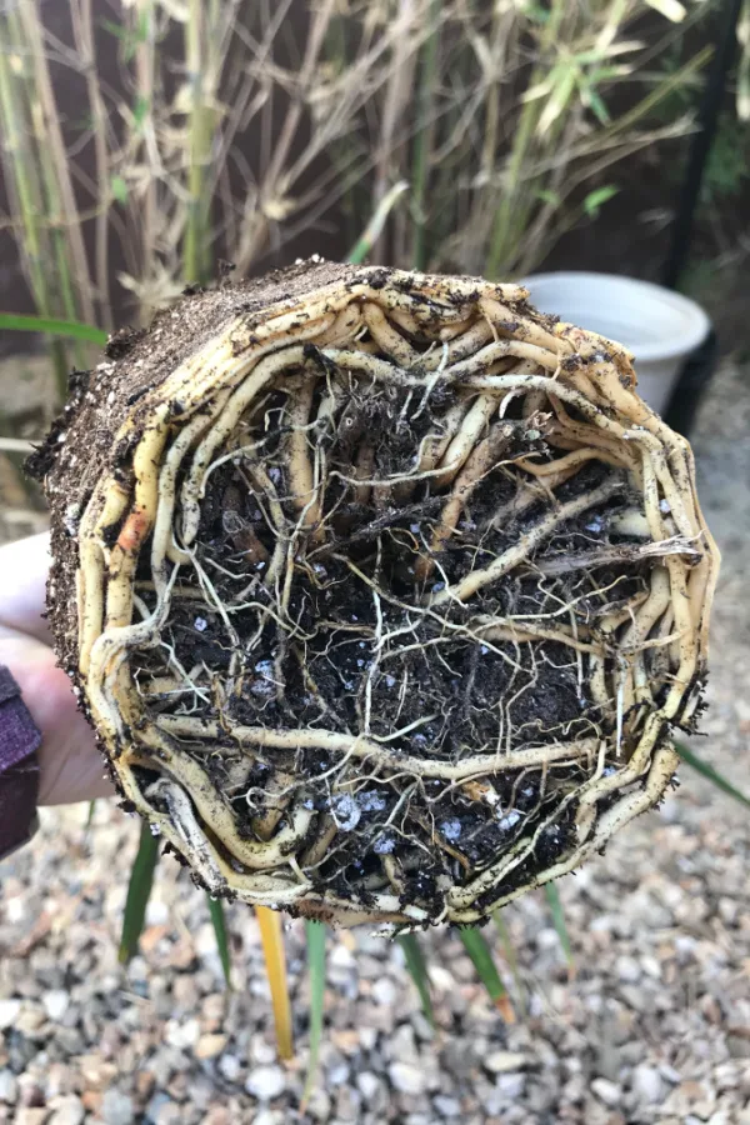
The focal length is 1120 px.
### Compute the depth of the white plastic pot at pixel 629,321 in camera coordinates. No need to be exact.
123cm

